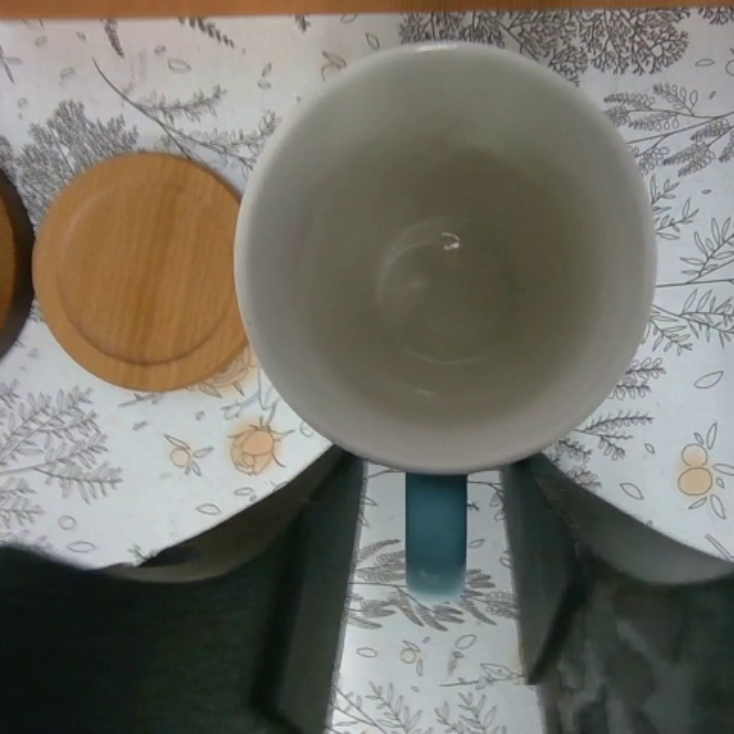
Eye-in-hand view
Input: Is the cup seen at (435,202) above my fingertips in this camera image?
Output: yes
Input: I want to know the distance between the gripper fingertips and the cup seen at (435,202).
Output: 6.1 cm
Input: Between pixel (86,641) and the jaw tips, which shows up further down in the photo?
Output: pixel (86,641)
